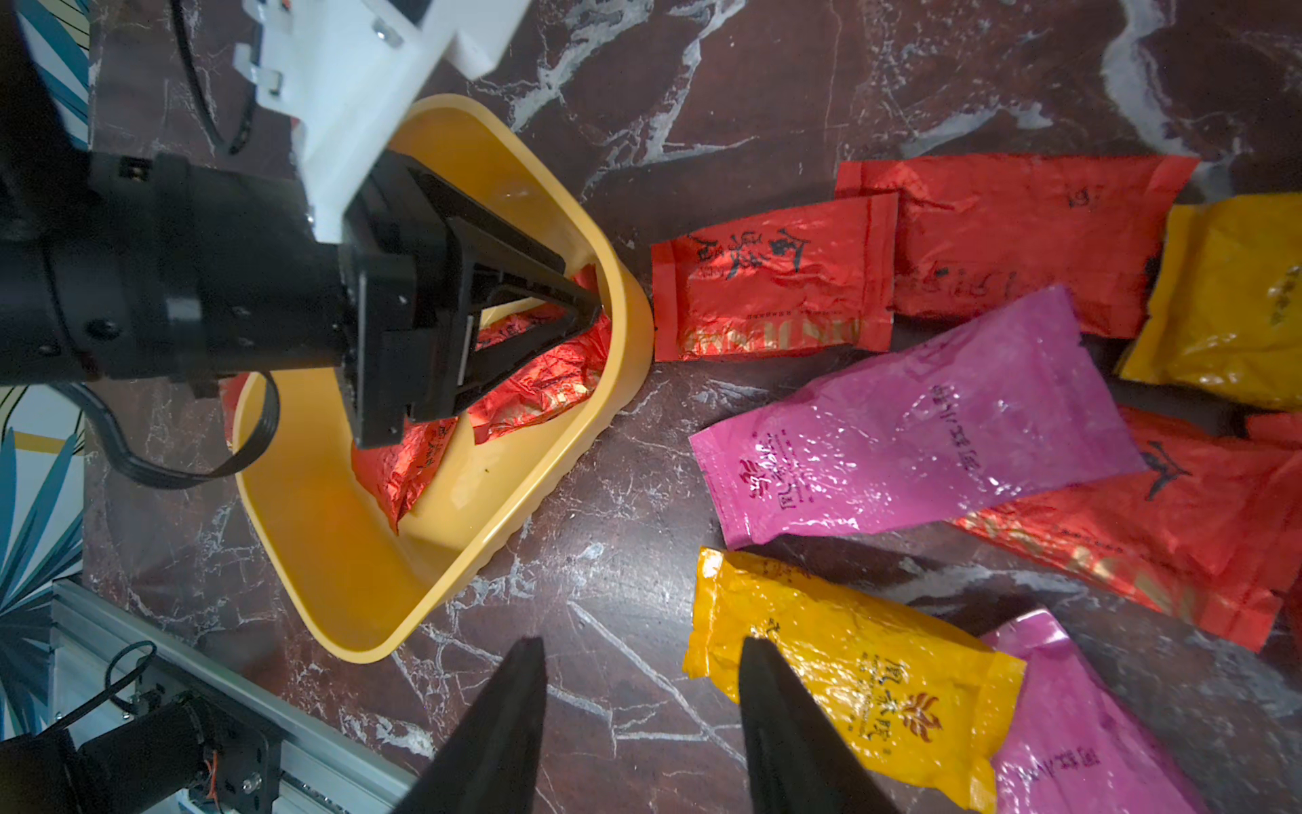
In image terms, the vertical direction the red tea bag at (775,283) must move to reach the orange bag at (1105,535) is down.
In this photo, the way the red tea bag at (775,283) must go, left or right, to reach the orange bag at (1105,535) is right.
the on-screen vertical direction for getting the orange bag at (1105,535) to the smaller orange-yellow tea bag at (915,690) is down
To be in the horizontal centre of the wrist-camera image, the smaller orange-yellow tea bag at (915,690) would need to be nudged to the left.
